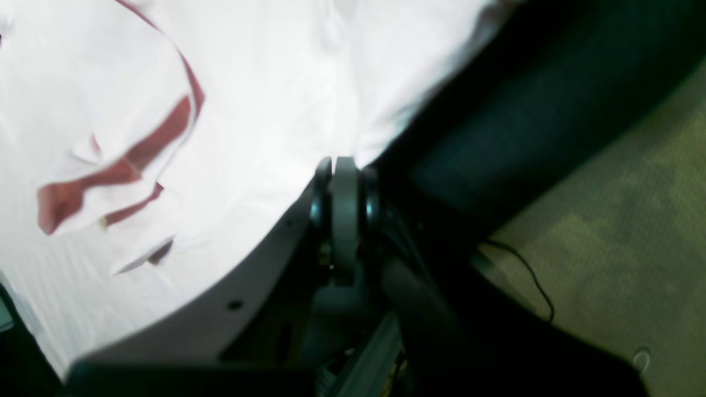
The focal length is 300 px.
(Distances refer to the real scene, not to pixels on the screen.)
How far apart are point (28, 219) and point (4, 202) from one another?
0.054 meters

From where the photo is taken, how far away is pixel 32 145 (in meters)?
0.263

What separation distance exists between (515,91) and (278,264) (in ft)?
0.315

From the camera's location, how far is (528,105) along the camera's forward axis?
0.104 meters

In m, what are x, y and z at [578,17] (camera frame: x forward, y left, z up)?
(0.091, -0.069, 0.055)

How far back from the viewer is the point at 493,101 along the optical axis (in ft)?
0.345

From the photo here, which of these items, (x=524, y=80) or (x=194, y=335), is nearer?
(x=194, y=335)

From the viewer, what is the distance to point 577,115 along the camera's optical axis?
0.099m

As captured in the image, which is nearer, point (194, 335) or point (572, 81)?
point (194, 335)

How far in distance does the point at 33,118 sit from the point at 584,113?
372mm

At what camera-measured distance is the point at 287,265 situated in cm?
6.8

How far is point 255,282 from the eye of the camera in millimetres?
63

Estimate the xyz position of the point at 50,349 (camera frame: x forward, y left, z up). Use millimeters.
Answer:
(408, 417, -207)

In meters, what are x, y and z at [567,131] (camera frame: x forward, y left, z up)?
(0.102, -0.073, 0.023)

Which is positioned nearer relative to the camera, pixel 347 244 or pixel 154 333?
pixel 154 333

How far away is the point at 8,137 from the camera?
0.283 meters

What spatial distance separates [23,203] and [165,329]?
0.406 m

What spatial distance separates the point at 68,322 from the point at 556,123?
1.628ft

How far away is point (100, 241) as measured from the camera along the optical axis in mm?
248

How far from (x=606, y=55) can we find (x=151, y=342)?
13.6cm

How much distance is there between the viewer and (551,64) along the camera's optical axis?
0.098 m
